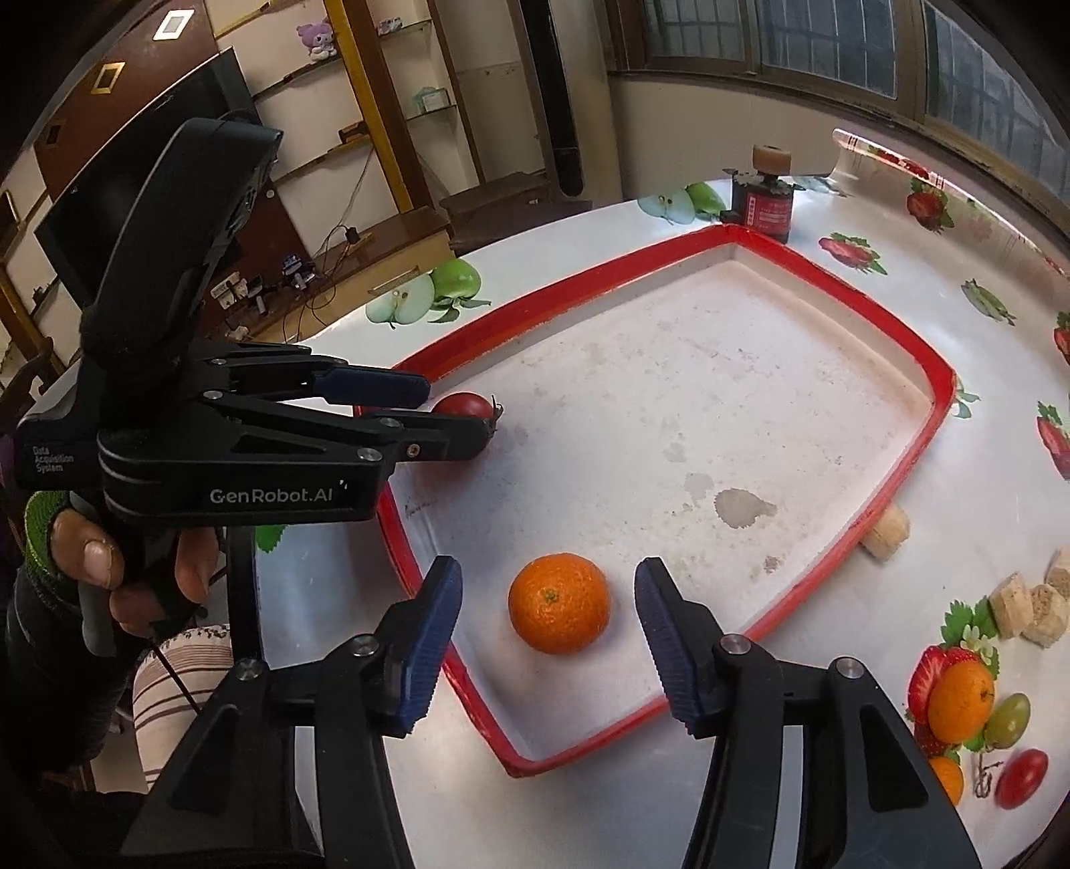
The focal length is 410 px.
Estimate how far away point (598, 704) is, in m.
0.132
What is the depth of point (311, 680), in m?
0.067
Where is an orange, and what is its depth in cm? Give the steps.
Position in the image: (558, 601)
Edges: (507, 604), (610, 604)
Size in pixels = 610 − 507 = 103 px
Physical size ≈ 3.5 cm
Depth = focal length × physical size ÷ size in pixels = 410 × 3.5 ÷ 103 = 13.9 cm
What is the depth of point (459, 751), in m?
0.128
